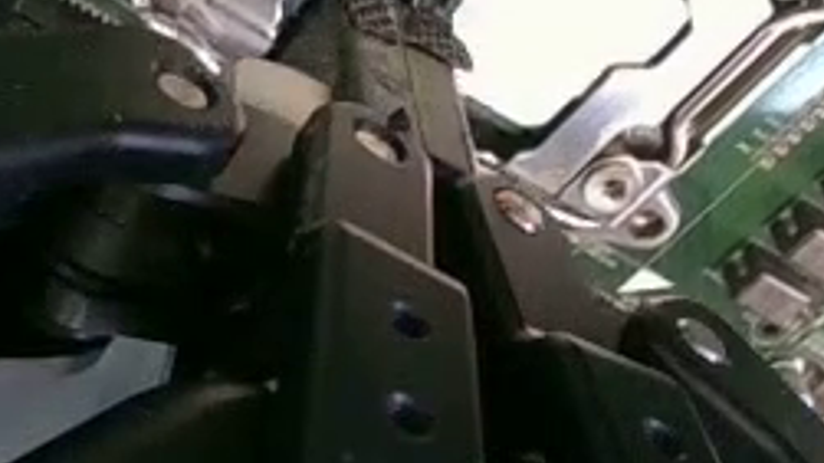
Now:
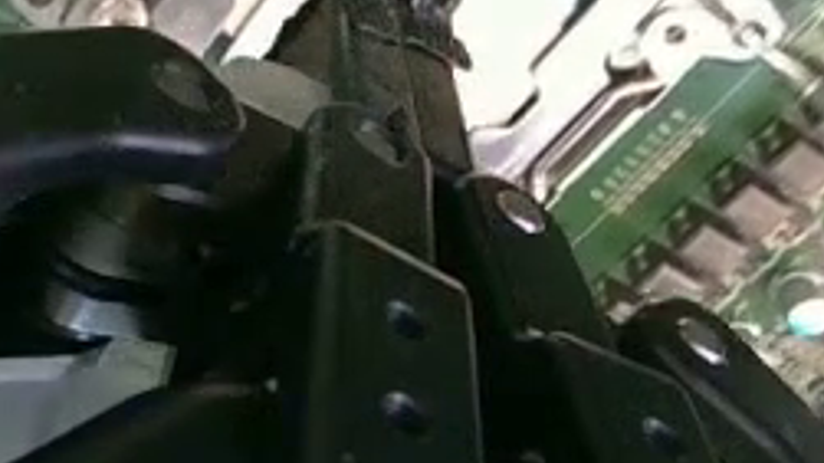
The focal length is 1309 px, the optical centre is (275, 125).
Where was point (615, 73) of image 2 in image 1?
[779, 3]
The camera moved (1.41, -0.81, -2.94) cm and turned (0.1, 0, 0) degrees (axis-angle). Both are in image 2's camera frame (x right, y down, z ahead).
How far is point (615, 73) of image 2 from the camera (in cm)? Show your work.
Same point in image 1: (779, 3)
Lens distortion: small
Without the rotation = (779, 3) rotated by (-0.1, 0, 0) degrees = (779, 5)
Shift in x = 779 - 615 = 164 px
Pixels from centre = 779 - 275 = 504 px
Depth = (focal length * move right - pixels from centre * move ahead) / shift = (1309 * 1.41 - 504 * (-2.94)) / 164 = (1845.69 - (-1481.76)) / 164 = 3327.45 / 164 = 20.3 cm
